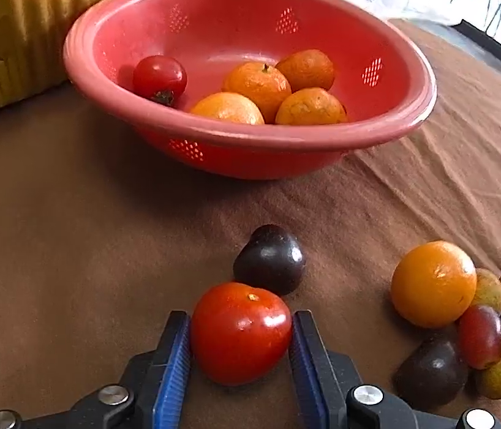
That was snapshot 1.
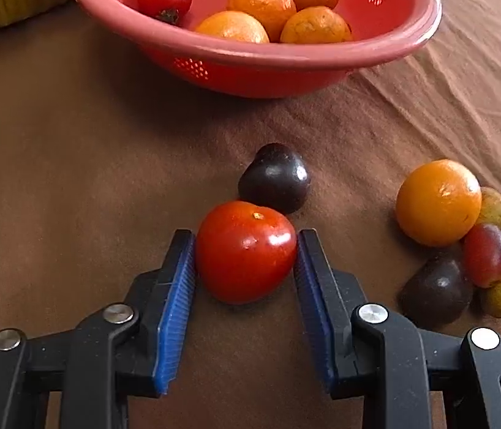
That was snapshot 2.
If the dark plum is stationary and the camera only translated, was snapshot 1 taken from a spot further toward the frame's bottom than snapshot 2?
No

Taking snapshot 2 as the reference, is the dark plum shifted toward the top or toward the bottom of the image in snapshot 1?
Toward the bottom

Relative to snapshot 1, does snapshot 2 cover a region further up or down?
Down

